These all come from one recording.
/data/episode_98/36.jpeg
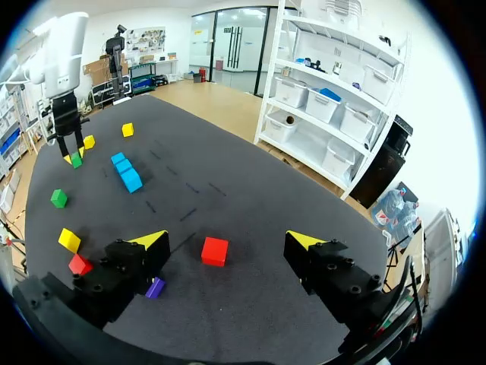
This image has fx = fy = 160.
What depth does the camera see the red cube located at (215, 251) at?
The camera sees the red cube located at (215, 251) at a depth of 19 cm.
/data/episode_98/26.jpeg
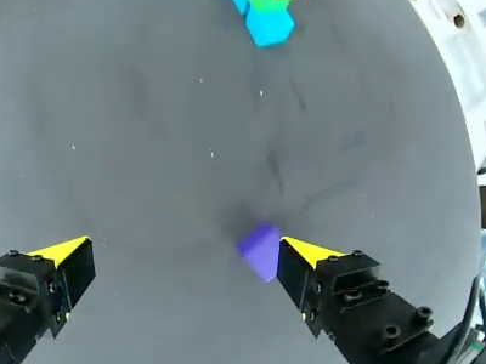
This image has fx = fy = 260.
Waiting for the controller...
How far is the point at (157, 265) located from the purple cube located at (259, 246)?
The 3D distance between the point at (157, 265) and the purple cube located at (259, 246) comes to 8 cm.
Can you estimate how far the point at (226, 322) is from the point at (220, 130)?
The point at (220, 130) and the point at (226, 322) are 16 cm apart.
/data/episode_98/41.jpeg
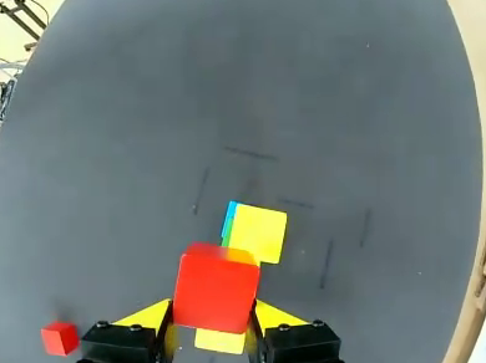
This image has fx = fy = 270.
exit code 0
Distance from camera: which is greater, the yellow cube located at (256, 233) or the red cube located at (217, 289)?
Comparing how far the yellow cube located at (256, 233) and the red cube located at (217, 289) are from the camera, the farther is the yellow cube.
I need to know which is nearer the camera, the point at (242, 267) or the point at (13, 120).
Between the point at (13, 120) and the point at (242, 267), the nearer to the camera turns out to be the point at (242, 267).
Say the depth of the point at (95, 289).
From the viewpoint of this photo, the point at (95, 289) is 23 cm away.
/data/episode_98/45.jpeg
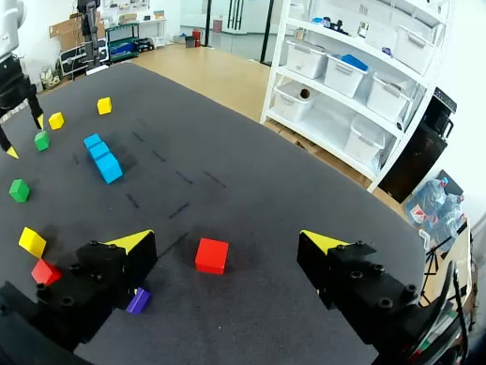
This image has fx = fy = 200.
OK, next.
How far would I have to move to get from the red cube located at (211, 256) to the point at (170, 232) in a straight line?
Taking depth into account, the red cube located at (211, 256) and the point at (170, 232) are 7 cm apart.
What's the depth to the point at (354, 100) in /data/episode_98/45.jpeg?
The distance between the lens and the point at (354, 100) in /data/episode_98/45.jpeg is 107 cm.
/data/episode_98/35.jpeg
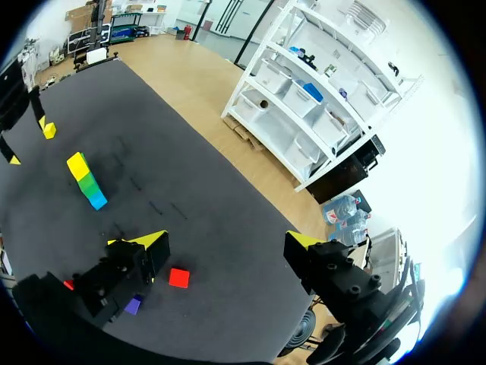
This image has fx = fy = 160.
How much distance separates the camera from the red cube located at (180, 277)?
Measured from the camera, the red cube located at (180, 277) is 21 cm away.
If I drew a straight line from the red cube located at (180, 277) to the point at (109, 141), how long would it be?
Taking depth into account, the red cube located at (180, 277) and the point at (109, 141) are 34 cm apart.
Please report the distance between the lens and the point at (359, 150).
The point at (359, 150) sits 114 cm from the camera.
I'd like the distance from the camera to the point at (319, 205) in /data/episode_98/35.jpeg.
From where the picture was taken, the point at (319, 205) in /data/episode_98/35.jpeg is about 158 cm away.
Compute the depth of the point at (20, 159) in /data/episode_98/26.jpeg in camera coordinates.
The point at (20, 159) in /data/episode_98/26.jpeg appears at a camera distance of 17 cm.
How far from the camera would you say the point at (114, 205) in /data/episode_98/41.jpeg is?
In camera coordinates, the point at (114, 205) in /data/episode_98/41.jpeg has a depth of 24 cm.
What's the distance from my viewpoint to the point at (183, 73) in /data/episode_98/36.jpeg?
The camera sees the point at (183, 73) in /data/episode_98/36.jpeg at a depth of 328 cm.
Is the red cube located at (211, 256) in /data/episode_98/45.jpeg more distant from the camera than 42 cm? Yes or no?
No
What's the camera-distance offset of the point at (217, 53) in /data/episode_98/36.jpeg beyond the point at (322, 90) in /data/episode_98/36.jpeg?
From the viewpoint, the point at (217, 53) in /data/episode_98/36.jpeg is farther than the point at (322, 90) in /data/episode_98/36.jpeg by approximately 177 cm.
